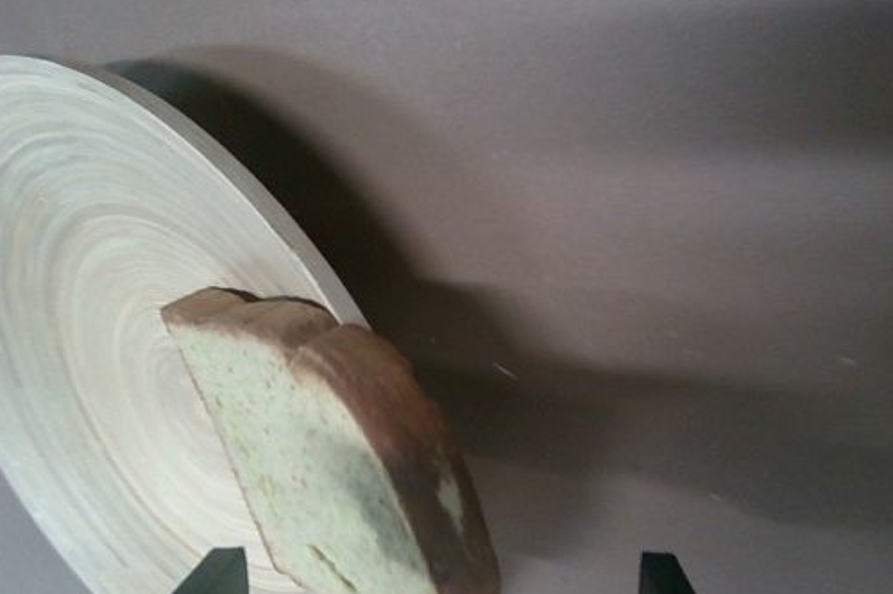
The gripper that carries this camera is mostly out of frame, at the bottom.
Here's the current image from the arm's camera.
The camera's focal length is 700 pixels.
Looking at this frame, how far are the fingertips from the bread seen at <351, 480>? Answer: 3.4 cm.
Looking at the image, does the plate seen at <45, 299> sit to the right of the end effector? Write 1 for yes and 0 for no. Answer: 0
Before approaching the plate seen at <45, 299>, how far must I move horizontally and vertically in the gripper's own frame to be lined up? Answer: 19.1 cm to the left, then 5.1 cm up.
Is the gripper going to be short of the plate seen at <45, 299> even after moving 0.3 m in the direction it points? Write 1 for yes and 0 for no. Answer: 0
